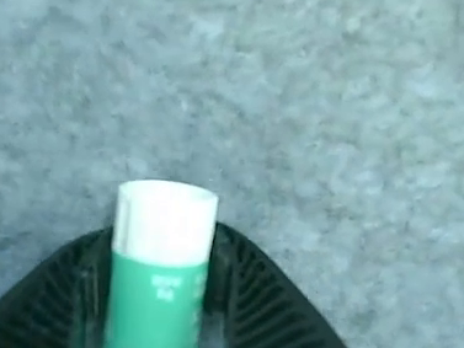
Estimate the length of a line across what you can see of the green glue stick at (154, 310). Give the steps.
Real size ≈ 1.9 cm
Opposite edges: (109, 306), (201, 315)
Size in pixels = √((201 − 109)² + (315 − 306)²) = 92 px
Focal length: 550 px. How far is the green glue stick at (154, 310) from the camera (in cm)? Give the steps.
Distance from the camera = focal length × real size / size in pixels = 550 × 1.9 / 92 = 11.4 cm
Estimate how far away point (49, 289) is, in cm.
10.4
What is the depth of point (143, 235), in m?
0.108
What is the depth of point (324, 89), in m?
0.122
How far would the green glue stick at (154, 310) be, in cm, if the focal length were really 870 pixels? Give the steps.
Distance from the camera = focal length × real size / size in pixels = 870 × 1.9 / 92 = 18.0 cm
